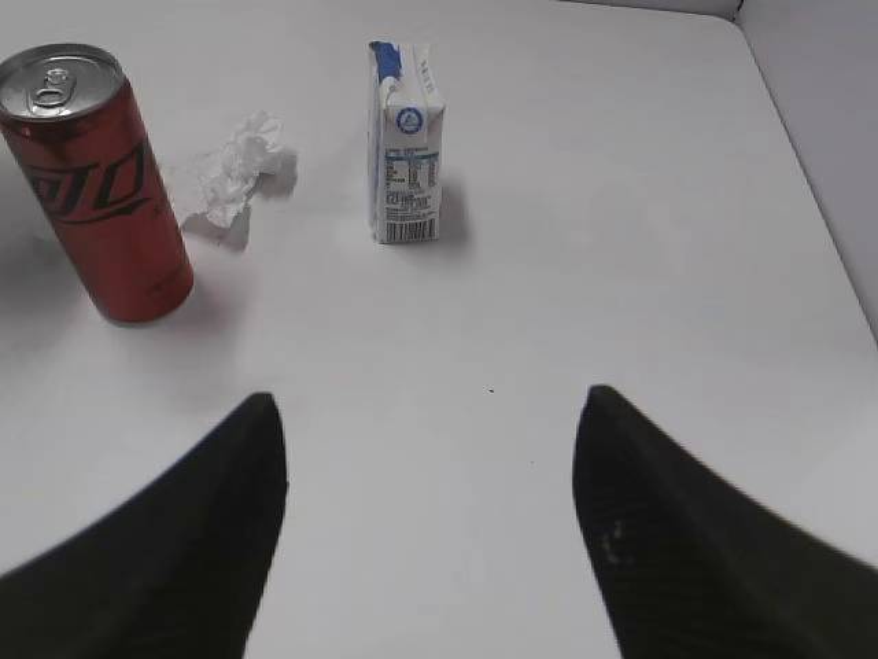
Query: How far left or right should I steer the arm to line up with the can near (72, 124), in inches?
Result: 6 in left
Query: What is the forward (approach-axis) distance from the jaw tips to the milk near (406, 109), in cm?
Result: 26 cm
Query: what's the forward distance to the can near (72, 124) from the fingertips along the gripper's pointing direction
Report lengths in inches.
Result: 7 in
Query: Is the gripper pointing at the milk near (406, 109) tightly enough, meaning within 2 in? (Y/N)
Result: Y
